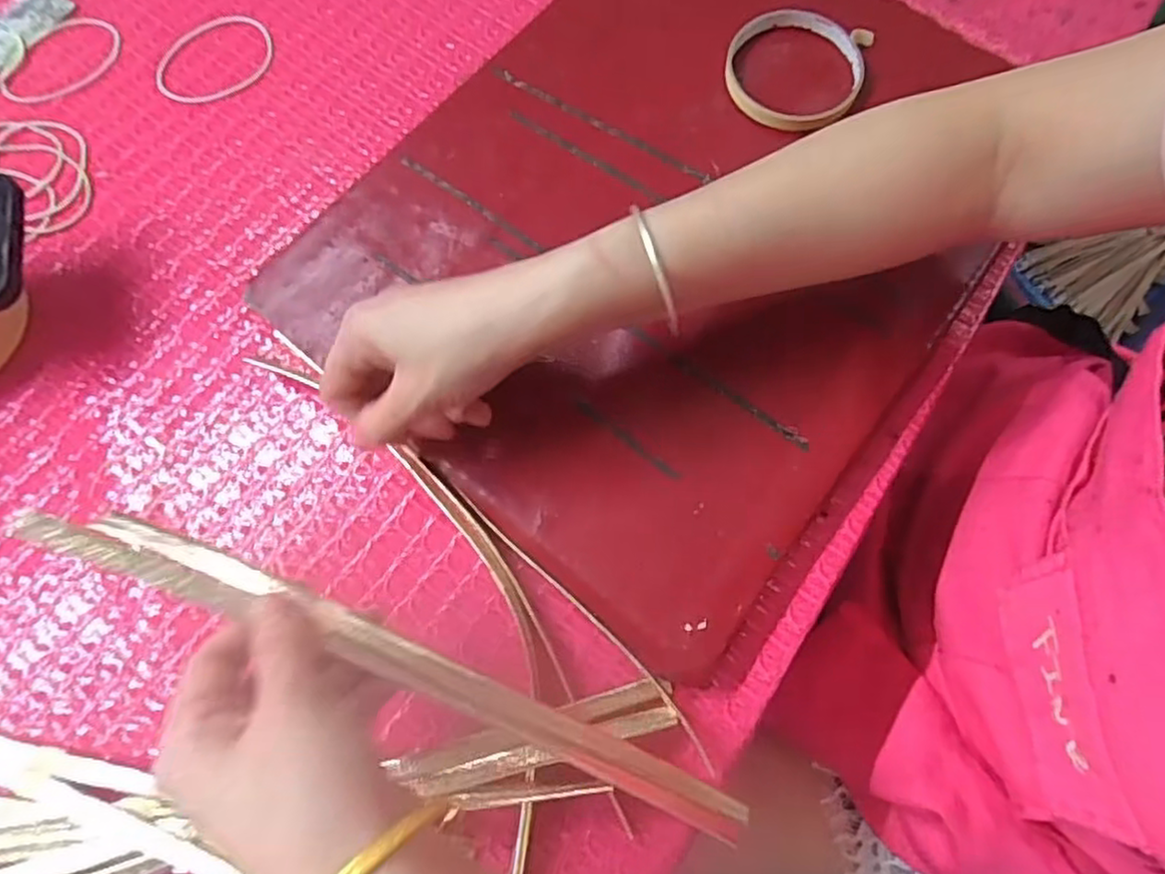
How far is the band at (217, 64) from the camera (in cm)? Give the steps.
Edge pixels: (156, 90), (271, 33)
Real size: about 8.0 cm
Size in the image = sqrt((271 - 156)^2 + (90 - 33)^2) = 128 px
Focal length: about 680 px
Depth = focal length * real size / size in the image = 680 * 8.0 / 128 = 42.5 cm
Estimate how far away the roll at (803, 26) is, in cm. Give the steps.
Edge pixels: (723, 71), (866, 71)
Real size: about 8.5 cm
Size in the image = 866 - 723 = 143 px
Depth = focal length * real size / size in the image = 680 * 8.5 / 143 = 40.4 cm
